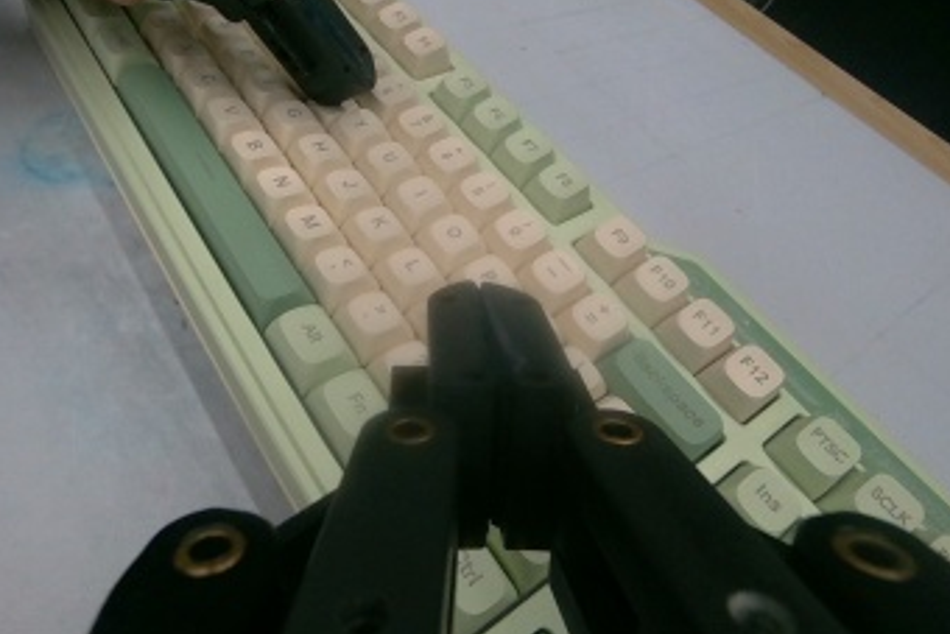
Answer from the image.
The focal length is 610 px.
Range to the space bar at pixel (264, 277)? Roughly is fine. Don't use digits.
one hundred seventy-one millimetres

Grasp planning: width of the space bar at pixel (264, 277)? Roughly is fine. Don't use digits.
sixteen millimetres

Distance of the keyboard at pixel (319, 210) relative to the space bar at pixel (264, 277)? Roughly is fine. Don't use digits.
thirty-one millimetres

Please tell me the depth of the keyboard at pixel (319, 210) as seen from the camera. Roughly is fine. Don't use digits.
one hundred eighty-nine millimetres

